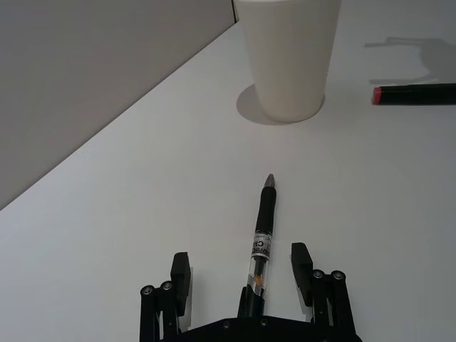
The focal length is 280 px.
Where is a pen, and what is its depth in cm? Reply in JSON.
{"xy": [254, 303], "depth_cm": 16.0}
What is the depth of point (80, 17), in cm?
27.4
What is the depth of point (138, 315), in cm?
17.2
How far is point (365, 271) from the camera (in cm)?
16.8
